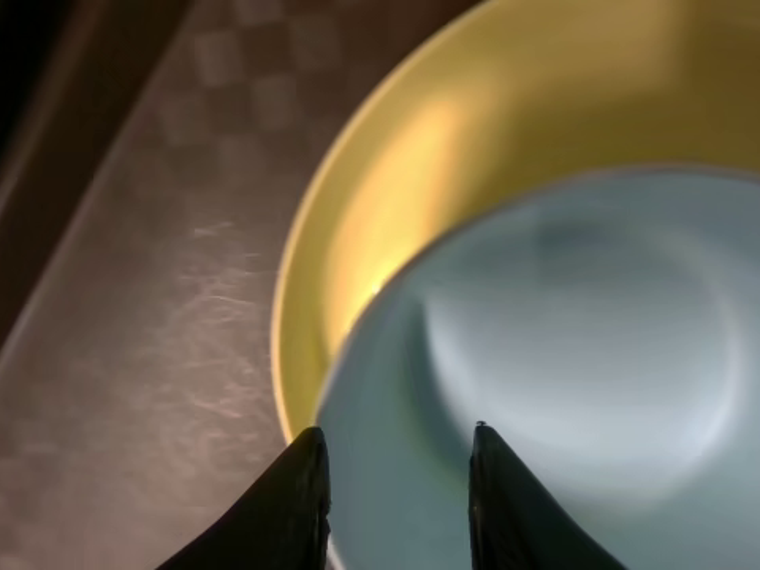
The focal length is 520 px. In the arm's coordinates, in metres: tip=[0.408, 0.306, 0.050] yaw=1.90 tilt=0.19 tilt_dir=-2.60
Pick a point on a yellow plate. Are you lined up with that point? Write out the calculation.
Yellow plate: pixel (561, 87)
Spot straight below the gripper: (400, 370)
Error right in the picture ≈ 0.039 m
Error up in the picture ≈ 0.073 m
Picture right, in the arm's axes = (cos(yaw), sin(yaw)) = (cos(1.90), sin(1.90)) = (-0.323, 0.946)
Picture up, in the arm's axes = (-sin(yaw), cos(yaw)) = (-0.946, -0.323)
Move = error right · picture right + error up · picture up = 0.039 · (-0.323, 0.946) + 0.073 · (-0.946, -0.323) = (-0.082, 0.013) m
New position = tip + move = (0.408, 0.306) + (-0.082, 0.013) = (0.326, 0.319) m
Length of the move = √((-0.082)² + 0.013²) = 0.083 m
Lined up (within 0.02 m)? 0.083 ≥ 0.02, so no
